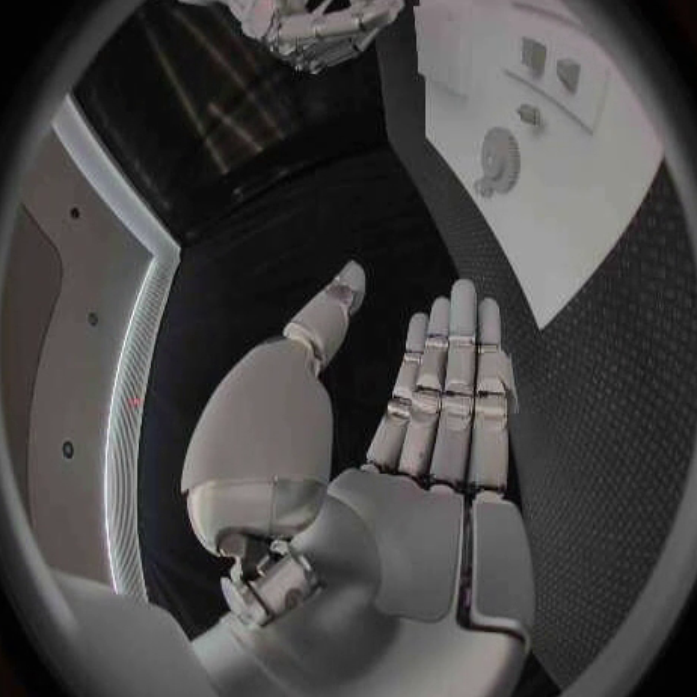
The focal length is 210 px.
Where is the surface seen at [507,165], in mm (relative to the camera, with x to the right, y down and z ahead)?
(165, -156, 141)

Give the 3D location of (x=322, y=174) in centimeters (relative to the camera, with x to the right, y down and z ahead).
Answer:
(-19.9, -102.7, 129.7)

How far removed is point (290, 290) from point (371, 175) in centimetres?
80.3

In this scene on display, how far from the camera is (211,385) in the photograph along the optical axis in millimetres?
910

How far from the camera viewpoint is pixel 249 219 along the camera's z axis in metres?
1.36

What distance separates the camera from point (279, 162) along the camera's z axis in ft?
4.11

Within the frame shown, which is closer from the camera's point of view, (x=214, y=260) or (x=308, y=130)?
(x=308, y=130)

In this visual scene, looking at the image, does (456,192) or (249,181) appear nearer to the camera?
(456,192)

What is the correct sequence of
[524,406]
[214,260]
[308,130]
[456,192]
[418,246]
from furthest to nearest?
[214,260]
[308,130]
[418,246]
[456,192]
[524,406]

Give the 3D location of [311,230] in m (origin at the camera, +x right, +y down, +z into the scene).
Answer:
(-0.212, -0.540, 1.083)

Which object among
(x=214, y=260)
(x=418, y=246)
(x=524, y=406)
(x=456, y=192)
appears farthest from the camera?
(x=214, y=260)

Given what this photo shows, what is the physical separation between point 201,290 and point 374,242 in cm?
123.8

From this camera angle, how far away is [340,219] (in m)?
1.05

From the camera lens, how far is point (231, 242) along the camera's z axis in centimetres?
133.4

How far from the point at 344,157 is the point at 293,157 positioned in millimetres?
379

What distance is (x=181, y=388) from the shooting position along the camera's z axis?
98.4 centimetres

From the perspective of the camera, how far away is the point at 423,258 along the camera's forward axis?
825mm

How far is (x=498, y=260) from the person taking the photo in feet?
0.75

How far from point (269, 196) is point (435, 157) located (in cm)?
150.9

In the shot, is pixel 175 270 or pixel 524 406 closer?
pixel 524 406

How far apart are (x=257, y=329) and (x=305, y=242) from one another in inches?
18.18

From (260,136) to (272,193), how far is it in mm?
393

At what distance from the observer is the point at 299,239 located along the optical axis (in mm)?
1085
